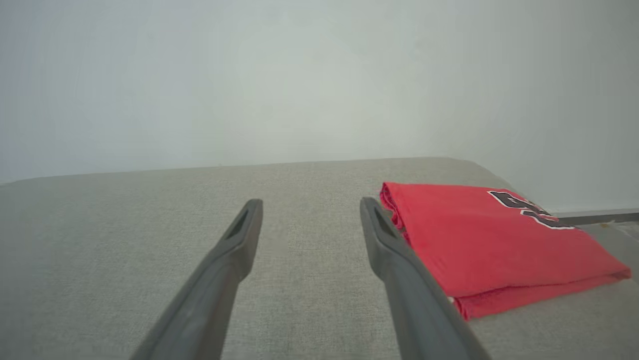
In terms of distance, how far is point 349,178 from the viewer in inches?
16.17

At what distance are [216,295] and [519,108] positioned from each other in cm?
78.4

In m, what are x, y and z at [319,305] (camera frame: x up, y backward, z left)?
(-0.095, -0.217, 0.000)

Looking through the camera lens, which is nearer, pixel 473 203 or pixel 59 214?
pixel 473 203

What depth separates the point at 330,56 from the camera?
53.0cm

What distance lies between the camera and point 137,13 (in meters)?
0.481

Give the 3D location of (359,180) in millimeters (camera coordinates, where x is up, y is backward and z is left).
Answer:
(30, -404, -65)

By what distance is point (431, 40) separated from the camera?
518 mm

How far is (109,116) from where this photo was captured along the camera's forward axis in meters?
0.581

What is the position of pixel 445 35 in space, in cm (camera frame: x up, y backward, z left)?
(34.5, -51.3, -26.6)

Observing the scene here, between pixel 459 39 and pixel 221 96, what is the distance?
1.771ft

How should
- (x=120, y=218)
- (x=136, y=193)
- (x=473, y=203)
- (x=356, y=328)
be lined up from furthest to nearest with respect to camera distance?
(x=136, y=193) > (x=120, y=218) > (x=473, y=203) > (x=356, y=328)

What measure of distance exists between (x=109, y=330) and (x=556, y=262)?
0.404 m

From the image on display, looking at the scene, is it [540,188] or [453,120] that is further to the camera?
[540,188]

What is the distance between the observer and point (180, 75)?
1.778 ft

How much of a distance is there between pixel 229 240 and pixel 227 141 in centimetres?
59.2

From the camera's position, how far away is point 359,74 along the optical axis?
0.550m

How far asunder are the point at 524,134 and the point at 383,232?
0.766 meters

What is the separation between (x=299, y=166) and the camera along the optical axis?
0.461 m

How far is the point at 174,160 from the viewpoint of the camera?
2.114ft

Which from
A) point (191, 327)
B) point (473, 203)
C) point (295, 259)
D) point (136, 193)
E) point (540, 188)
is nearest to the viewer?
point (191, 327)

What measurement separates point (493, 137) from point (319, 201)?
56.3cm

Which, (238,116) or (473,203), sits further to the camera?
(238,116)
